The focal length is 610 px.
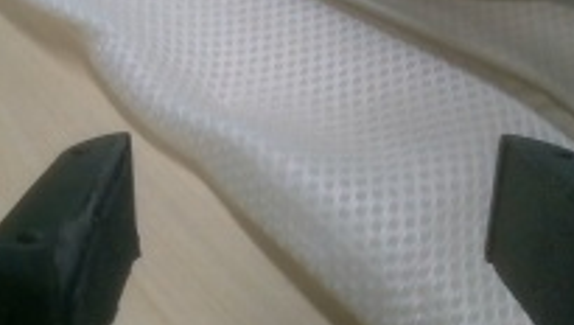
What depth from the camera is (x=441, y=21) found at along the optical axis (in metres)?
0.192

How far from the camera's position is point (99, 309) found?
3.16 inches

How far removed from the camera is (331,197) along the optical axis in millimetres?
162

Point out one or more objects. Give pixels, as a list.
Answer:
- mesh fabric [449, 77]

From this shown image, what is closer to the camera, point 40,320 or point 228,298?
point 40,320

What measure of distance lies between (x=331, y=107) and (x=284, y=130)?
0.016 m

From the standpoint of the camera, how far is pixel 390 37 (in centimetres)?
19.1

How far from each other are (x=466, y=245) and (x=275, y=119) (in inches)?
2.44

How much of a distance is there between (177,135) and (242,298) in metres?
0.050

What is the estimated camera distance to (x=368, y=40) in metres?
0.190

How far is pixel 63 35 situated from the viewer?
0.192 meters

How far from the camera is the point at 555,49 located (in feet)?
0.595

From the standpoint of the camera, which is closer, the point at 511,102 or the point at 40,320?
the point at 40,320

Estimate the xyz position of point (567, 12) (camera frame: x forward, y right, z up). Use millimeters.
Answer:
(179, 81, 44)

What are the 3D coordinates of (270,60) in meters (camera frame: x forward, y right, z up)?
(0.187, -0.005, 0.032)

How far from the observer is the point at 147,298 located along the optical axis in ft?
0.520

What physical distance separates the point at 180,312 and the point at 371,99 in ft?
0.263

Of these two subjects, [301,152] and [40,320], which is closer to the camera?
[40,320]
